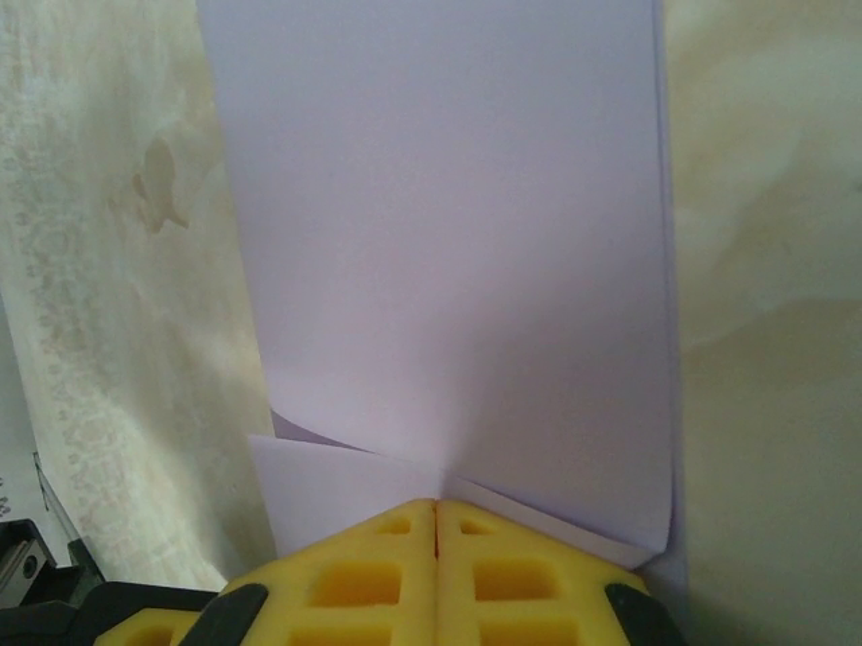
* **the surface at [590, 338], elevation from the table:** 0.0 cm
